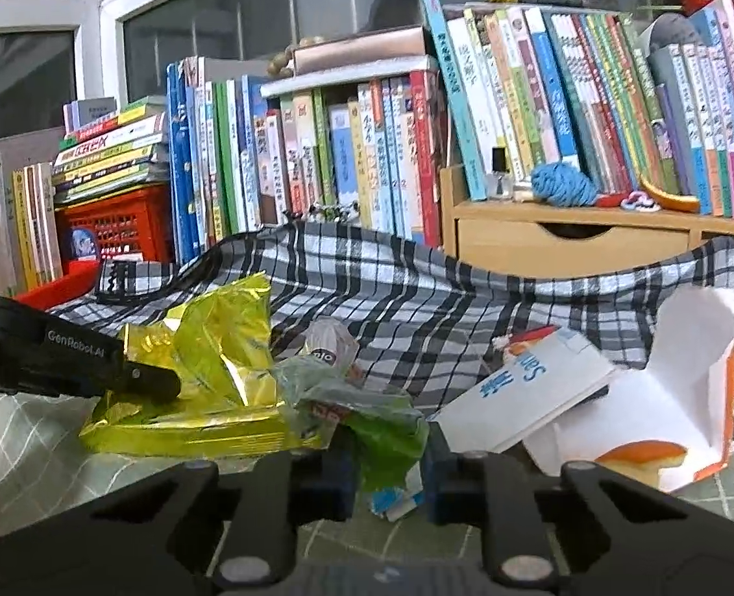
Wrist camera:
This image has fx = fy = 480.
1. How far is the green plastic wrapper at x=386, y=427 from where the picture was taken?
Approx. 121 mm
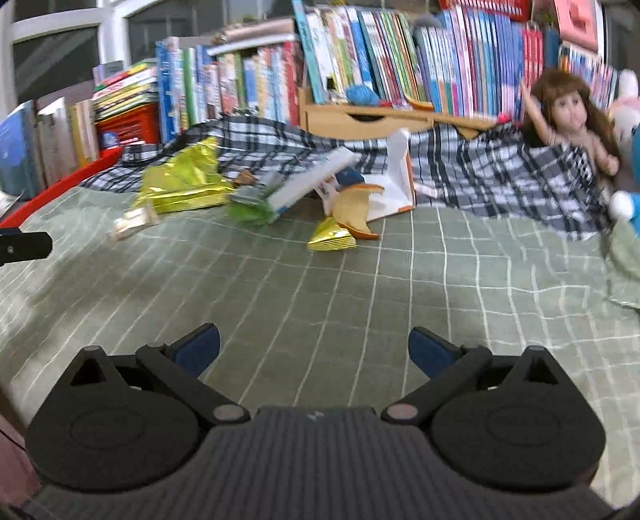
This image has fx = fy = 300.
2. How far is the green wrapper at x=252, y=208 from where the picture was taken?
Approx. 260 mm
